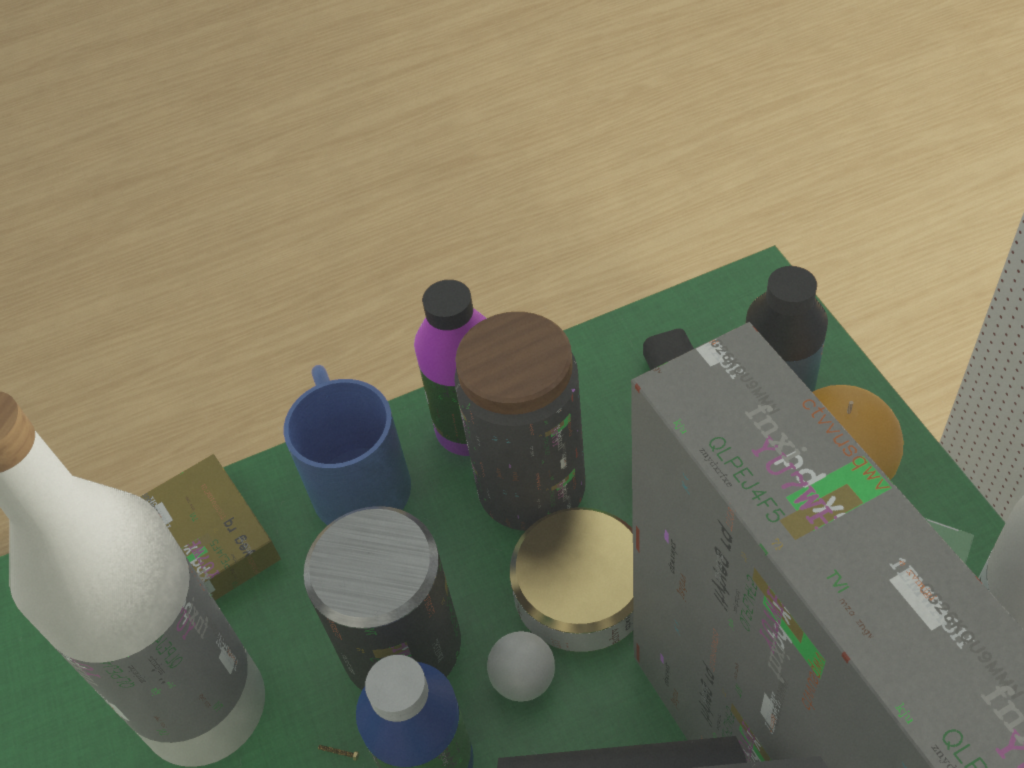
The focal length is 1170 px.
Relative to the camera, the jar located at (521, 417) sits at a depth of 66.0 centimeters.
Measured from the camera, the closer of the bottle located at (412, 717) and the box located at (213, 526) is the bottle.
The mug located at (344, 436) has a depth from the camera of 79.4 centimeters.
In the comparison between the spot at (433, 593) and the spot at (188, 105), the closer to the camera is the spot at (433, 593).
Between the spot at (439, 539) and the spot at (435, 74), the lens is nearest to the spot at (439, 539).
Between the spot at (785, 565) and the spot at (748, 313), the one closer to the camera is the spot at (785, 565).
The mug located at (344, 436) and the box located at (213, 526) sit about 10.5 centimeters from each other.
